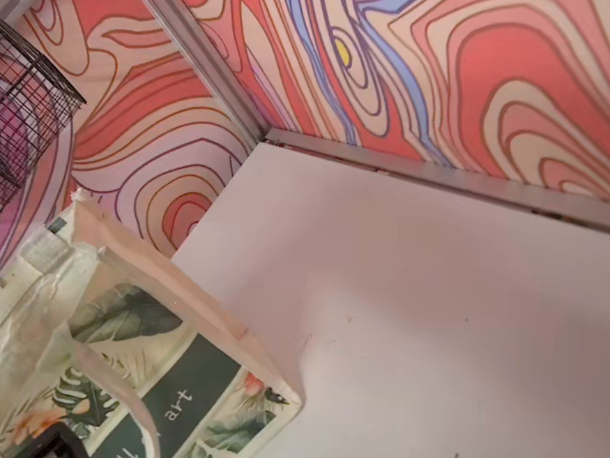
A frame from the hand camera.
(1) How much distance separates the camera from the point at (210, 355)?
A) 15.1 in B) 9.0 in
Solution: A) 15.1 in
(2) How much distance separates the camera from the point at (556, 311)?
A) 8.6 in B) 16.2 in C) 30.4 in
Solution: B) 16.2 in
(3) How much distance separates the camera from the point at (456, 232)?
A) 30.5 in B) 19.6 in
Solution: B) 19.6 in
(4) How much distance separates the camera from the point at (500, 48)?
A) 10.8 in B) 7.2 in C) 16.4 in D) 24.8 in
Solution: C) 16.4 in
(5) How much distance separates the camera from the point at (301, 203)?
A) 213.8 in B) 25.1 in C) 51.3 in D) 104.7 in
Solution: B) 25.1 in
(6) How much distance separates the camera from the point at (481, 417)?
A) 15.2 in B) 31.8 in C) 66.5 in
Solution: A) 15.2 in
